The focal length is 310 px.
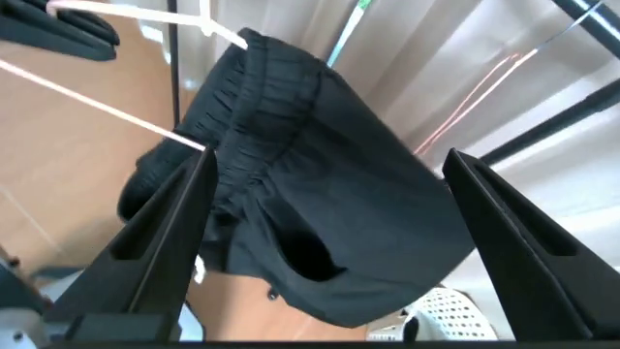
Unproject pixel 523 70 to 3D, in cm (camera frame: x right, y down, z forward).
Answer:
(35.5, -17.4, 50.9)

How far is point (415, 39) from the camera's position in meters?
0.622

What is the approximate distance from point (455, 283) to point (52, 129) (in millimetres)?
1596

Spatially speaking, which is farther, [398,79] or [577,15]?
[398,79]

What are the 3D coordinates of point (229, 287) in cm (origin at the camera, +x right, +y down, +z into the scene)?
(-30.8, 42.9, 118.5)

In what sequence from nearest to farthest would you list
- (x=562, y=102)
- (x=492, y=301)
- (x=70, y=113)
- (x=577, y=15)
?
(x=577, y=15) < (x=562, y=102) < (x=492, y=301) < (x=70, y=113)

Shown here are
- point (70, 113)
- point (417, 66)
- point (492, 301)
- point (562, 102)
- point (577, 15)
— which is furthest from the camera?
point (70, 113)

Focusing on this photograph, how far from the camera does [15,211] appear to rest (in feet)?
3.373

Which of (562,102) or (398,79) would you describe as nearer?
(562,102)

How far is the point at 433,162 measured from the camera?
769 millimetres

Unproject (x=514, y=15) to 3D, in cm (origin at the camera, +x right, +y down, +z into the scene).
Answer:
(31.6, -24.7, 47.2)

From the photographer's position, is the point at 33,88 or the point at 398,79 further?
the point at 33,88

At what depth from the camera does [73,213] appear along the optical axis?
109.2 centimetres

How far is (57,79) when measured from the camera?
1.279 metres

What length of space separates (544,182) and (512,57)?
28.9 centimetres

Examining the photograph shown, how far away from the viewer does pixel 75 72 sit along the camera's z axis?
4.333 feet

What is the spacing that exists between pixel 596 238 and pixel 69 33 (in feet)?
2.916

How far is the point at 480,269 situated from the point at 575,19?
734 mm

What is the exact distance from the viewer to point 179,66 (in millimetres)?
1396

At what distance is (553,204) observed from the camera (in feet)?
2.094

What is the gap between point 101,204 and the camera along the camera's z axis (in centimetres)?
113.9

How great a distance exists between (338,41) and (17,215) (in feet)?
3.877

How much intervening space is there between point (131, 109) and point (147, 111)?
6.5cm
